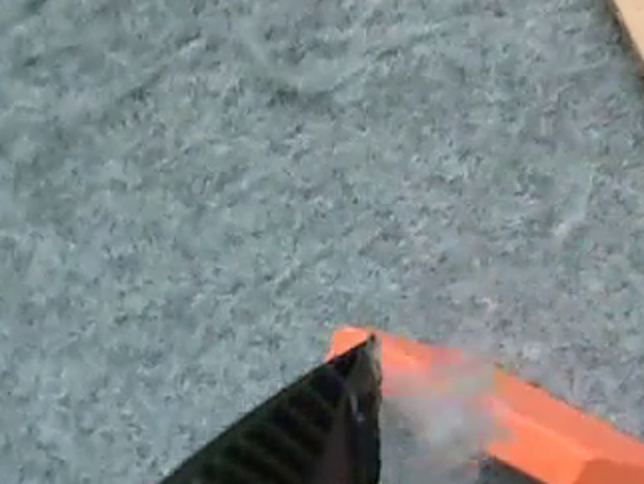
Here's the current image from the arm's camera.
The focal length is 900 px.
(1) How far away does the spot at pixel (x=493, y=75) sit from the point where this was shot? I need it in m. Round it.
Solution: That's 0.17 metres.
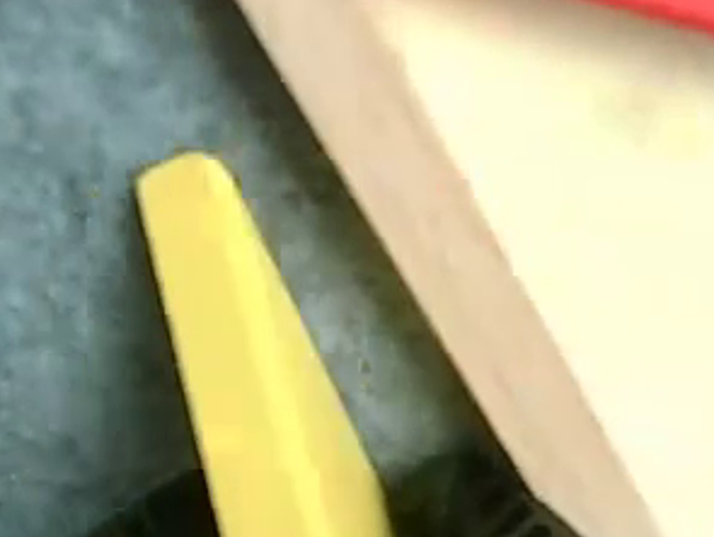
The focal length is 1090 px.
(2) How far away does the tray seen at (x=381, y=180) sit from the point where this was shot? I need it in m. Round it.
Solution: That's 0.09 metres.
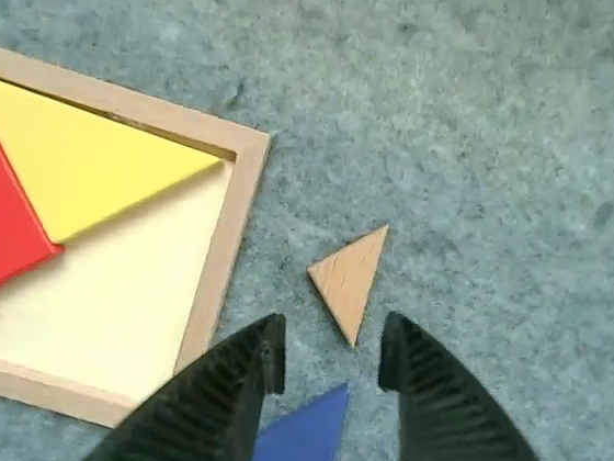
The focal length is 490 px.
(3) How far away does the small wooden triangle seen at (x=350, y=281) sit from the point where this was shot? I need it in m. Round it.
Solution: That's 0.18 metres.
